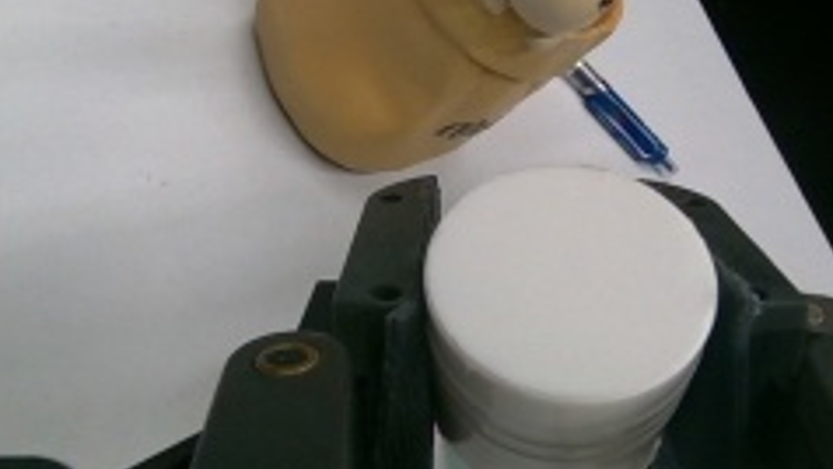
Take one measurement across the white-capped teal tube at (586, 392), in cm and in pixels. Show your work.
Physical size ≈ 2.7 cm
Endpoints: (441, 408), (685, 382)
Size in the image = √((685 − 441)² + (408 − 382)²) = 245 px
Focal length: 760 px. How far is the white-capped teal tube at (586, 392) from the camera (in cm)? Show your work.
Distance from the camera = focal length × physical size ÷ size in the image = 760 × 2.7 ÷ 245 = 8.4 cm
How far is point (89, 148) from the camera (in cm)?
17.4
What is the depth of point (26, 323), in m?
0.15
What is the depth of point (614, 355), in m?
0.08
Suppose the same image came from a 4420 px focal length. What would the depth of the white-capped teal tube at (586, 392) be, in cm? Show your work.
Distance from the camera = focal length × physical size ÷ size in the image = 4420 × 2.7 ÷ 245 = 48.7 cm
